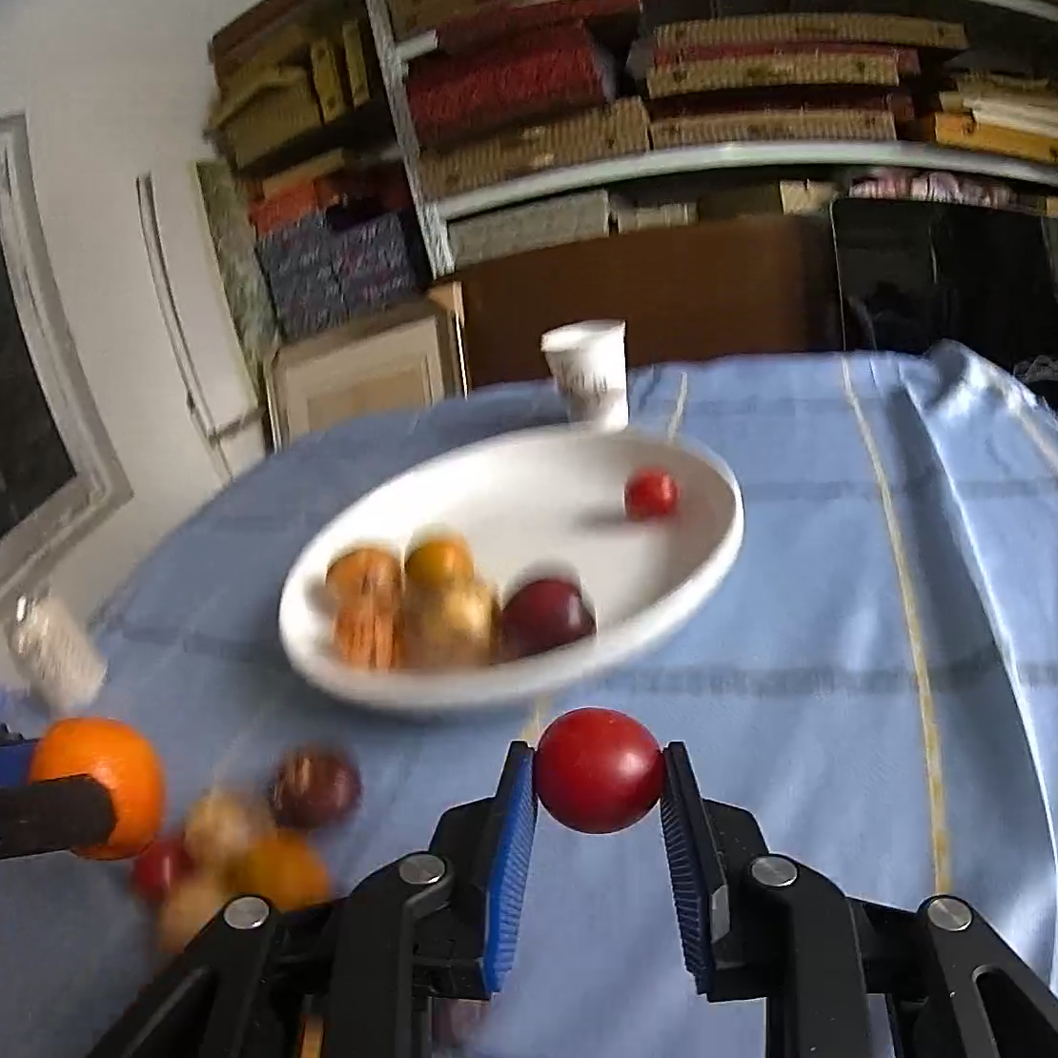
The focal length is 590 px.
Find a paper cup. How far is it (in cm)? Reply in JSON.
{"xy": [587, 372], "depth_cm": 46.3}
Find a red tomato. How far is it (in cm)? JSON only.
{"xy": [598, 770], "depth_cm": 11.3}
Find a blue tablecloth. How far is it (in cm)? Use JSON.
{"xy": [1024, 725], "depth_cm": 17.0}
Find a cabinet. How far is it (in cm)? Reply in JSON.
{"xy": [643, 286], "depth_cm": 114.5}
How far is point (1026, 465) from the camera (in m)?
0.319
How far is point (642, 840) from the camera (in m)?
0.189
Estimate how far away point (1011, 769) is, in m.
0.164
